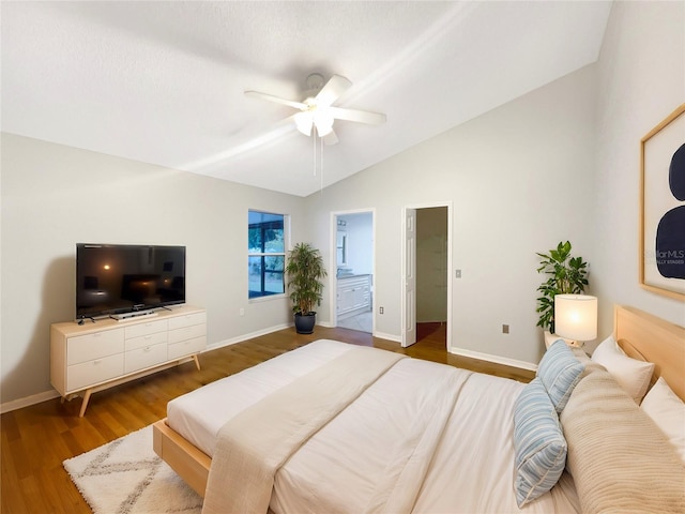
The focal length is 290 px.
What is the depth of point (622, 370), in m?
1.394
